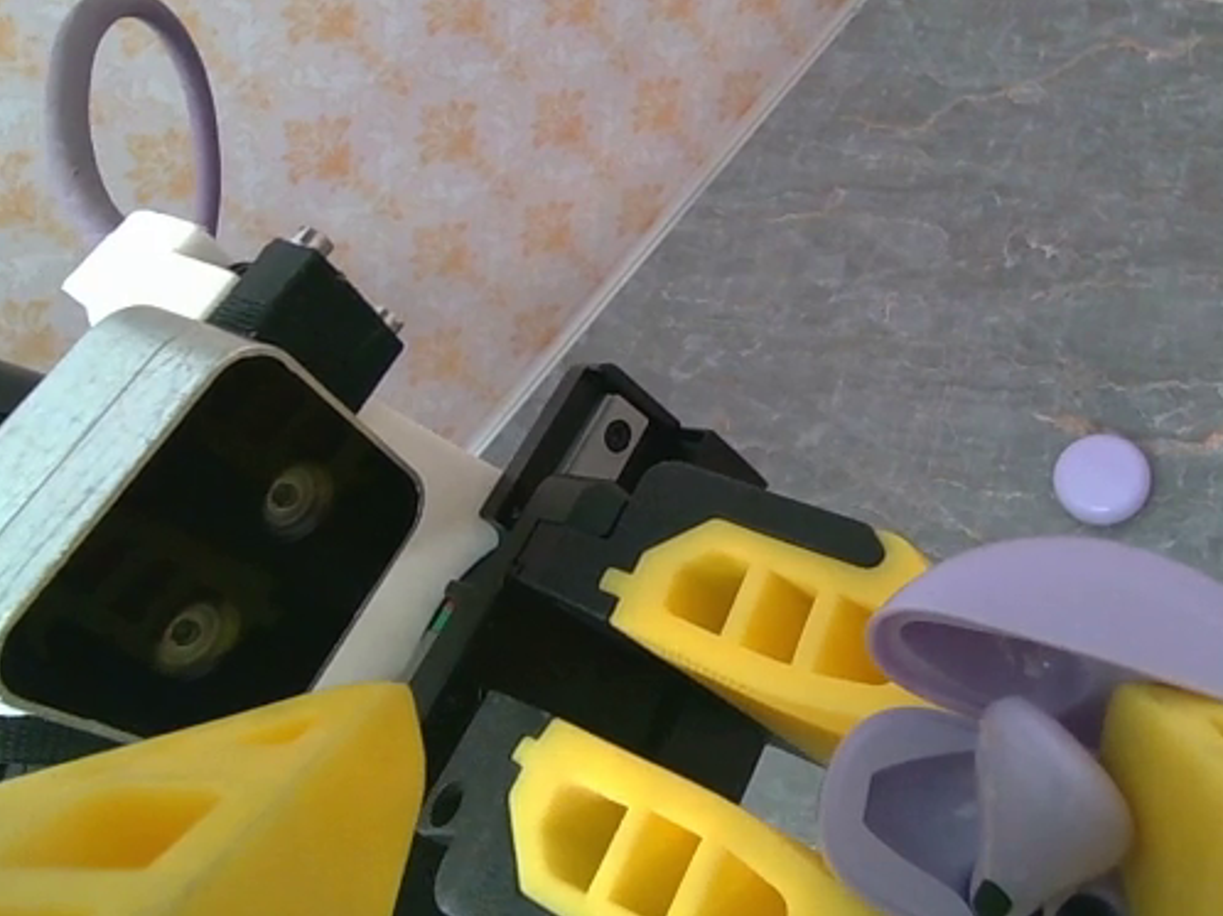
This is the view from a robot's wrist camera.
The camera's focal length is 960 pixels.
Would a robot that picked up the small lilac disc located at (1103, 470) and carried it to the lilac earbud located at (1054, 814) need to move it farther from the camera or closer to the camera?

closer

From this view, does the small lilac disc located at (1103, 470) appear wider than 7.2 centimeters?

no

